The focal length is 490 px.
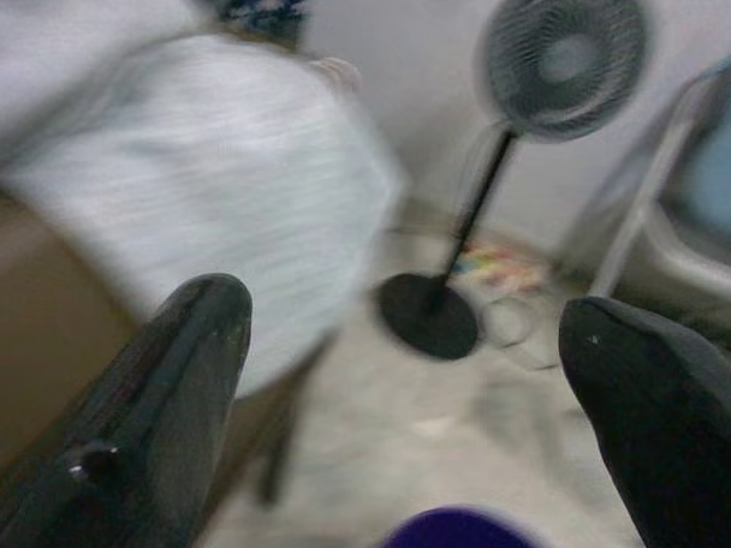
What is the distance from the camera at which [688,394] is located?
0.208ft

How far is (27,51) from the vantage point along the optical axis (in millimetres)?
149

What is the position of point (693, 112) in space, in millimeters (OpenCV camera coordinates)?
(733, -362, 1077)

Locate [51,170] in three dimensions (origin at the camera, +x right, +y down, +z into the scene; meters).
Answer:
(-0.102, -0.034, 0.160)

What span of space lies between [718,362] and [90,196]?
177 mm

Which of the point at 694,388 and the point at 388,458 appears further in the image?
the point at 388,458

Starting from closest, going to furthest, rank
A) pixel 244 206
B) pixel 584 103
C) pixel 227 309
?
1. pixel 227 309
2. pixel 244 206
3. pixel 584 103

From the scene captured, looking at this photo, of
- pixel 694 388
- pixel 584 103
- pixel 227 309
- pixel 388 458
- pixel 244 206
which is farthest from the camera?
pixel 388 458

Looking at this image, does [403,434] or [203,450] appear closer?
[203,450]

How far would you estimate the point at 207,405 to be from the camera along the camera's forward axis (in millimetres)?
77

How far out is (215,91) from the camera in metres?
0.212

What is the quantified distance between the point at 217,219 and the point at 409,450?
815mm

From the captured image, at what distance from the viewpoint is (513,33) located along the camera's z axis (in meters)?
0.711

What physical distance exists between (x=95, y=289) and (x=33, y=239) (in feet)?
0.081

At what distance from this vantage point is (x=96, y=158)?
0.558 feet

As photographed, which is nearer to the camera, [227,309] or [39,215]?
[227,309]

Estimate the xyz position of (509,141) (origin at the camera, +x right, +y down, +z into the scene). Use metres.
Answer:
(0.258, -0.238, 0.874)

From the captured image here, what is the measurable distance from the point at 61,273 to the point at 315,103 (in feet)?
0.515

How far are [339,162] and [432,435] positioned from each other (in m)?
0.797

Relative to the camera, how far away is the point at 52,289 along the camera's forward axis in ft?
0.514

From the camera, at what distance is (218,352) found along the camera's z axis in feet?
0.266

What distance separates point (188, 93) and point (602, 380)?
0.618 ft

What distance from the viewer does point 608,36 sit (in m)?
0.699
